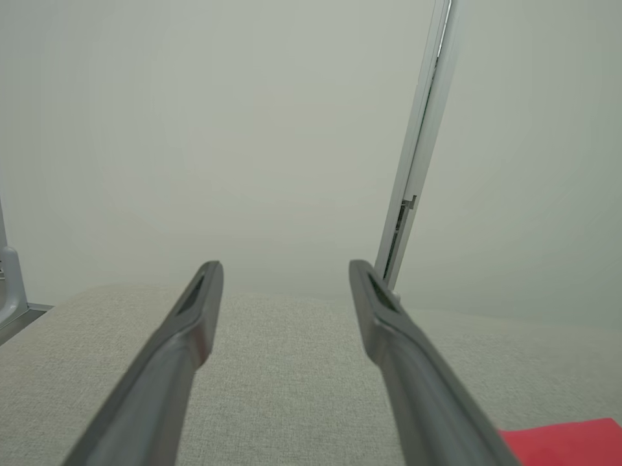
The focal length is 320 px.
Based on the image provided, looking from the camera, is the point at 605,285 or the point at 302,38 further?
the point at 605,285

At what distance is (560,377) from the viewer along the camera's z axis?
375 mm

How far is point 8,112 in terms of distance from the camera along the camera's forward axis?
65.3cm

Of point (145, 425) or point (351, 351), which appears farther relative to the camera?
point (351, 351)

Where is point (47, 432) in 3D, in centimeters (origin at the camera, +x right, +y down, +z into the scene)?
(-20.3, 15.4, 21.8)

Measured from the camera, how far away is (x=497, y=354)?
1.320ft

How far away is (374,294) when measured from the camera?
88 millimetres

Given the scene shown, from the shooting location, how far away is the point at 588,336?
1.679 ft

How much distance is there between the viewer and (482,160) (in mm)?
769

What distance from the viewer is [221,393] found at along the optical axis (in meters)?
0.28

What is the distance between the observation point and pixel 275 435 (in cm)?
24.5

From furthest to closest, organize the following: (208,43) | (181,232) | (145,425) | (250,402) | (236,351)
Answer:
(181,232) → (208,43) → (236,351) → (250,402) → (145,425)

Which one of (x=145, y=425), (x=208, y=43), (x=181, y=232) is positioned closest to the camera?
(x=145, y=425)

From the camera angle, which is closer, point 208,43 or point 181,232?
point 208,43

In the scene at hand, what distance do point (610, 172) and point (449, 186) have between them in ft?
1.33

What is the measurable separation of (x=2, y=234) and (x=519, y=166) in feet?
4.20

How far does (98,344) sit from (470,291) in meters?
0.85

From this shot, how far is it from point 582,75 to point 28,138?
4.145 feet

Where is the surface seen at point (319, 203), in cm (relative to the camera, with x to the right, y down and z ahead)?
(1.9, -7.1, 77.6)

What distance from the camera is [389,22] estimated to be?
68.2 centimetres

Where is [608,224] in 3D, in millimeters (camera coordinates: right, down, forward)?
(766, -21, 828)

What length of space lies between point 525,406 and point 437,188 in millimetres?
552

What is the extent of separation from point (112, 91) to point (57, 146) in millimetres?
185
